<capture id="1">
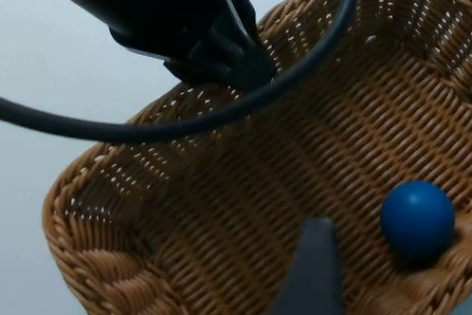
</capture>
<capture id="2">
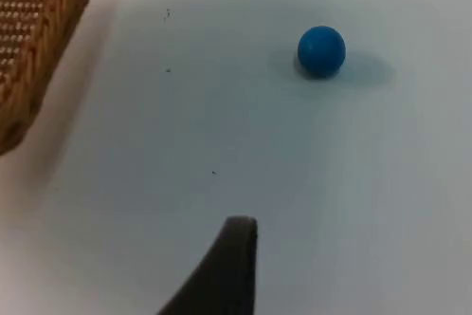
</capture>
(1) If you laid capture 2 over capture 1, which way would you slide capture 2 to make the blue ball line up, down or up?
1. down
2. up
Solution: 1
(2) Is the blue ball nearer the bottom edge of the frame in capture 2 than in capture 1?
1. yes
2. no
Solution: 2
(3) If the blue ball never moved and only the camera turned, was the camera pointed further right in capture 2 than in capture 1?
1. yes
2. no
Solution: 1
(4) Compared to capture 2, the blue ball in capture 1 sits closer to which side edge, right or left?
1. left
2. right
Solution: 2
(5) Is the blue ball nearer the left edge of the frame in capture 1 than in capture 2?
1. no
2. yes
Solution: 1
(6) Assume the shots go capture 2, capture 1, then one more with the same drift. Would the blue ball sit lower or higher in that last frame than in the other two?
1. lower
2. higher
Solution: 1
